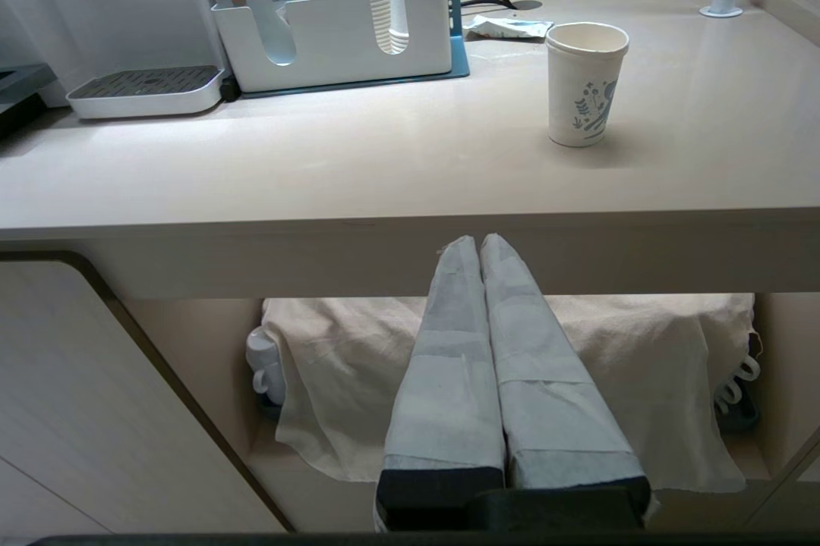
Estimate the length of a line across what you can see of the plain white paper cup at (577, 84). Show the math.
True size: about 5.7 cm
Endpoints: (549, 84), (616, 84)
Size in pixels = 616 - 549 = 67 px
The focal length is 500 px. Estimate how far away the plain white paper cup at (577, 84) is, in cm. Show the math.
Depth = focal length * true size / size in pixels = 500 * 5.7 / 67 = 42.5 cm
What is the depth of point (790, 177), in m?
0.411
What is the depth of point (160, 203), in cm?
46.5
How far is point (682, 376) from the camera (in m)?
0.684
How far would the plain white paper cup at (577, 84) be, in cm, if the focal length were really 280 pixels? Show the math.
Depth = focal length * true size / size in pixels = 280 * 5.7 / 67 = 23.8 cm
